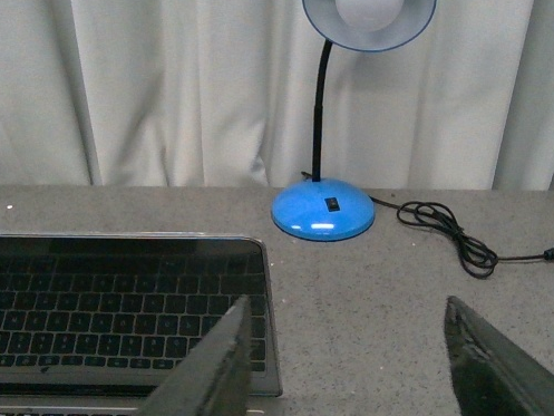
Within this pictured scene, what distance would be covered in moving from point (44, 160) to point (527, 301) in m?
0.665

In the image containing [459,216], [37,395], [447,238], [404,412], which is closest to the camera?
[404,412]

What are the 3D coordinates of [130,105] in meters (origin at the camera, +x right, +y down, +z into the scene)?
(-0.202, -0.143, 0.628)

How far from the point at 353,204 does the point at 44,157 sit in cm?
45.5

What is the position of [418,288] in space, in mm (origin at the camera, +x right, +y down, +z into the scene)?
(153, 87, 472)

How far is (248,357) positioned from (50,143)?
0.657m

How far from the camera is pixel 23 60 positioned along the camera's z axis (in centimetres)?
58.4

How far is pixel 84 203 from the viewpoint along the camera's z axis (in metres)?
0.645

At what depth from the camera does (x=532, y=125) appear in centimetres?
62.2

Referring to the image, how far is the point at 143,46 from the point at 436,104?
0.409 metres

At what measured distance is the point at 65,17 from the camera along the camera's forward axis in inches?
22.73

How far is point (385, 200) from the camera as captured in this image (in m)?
0.639

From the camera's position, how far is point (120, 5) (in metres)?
0.555

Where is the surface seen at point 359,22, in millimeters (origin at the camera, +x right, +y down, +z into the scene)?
(71, -160, 378)

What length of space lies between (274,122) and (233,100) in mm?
71

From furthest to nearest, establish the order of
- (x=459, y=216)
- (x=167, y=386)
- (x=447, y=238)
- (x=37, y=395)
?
(x=459, y=216), (x=447, y=238), (x=37, y=395), (x=167, y=386)

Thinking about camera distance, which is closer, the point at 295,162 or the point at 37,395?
the point at 37,395

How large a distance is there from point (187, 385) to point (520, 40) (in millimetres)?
621

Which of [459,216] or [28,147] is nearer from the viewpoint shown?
[459,216]

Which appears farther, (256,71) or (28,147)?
(28,147)

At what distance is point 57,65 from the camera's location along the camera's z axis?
0.601m

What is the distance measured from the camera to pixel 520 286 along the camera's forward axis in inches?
18.56

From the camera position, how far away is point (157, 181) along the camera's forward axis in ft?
2.267
